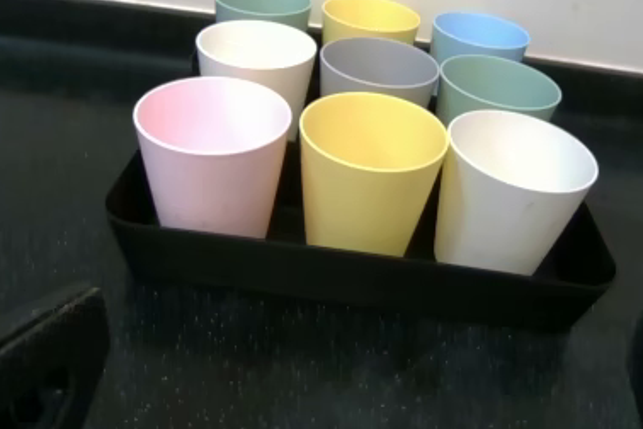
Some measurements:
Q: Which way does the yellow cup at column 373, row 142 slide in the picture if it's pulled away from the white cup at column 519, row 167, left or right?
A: left
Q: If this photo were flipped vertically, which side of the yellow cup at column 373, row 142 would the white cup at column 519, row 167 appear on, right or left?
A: right
